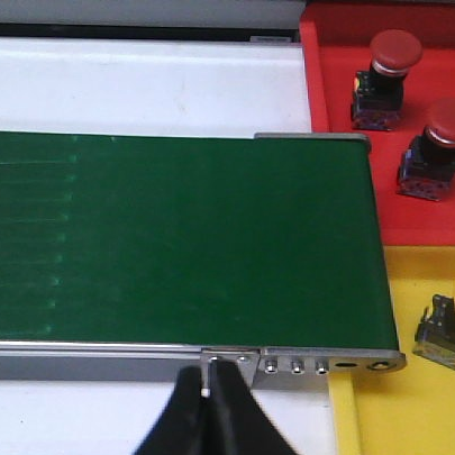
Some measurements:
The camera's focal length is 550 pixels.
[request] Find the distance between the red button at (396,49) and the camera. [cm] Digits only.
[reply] 40.1
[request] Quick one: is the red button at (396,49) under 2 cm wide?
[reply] no
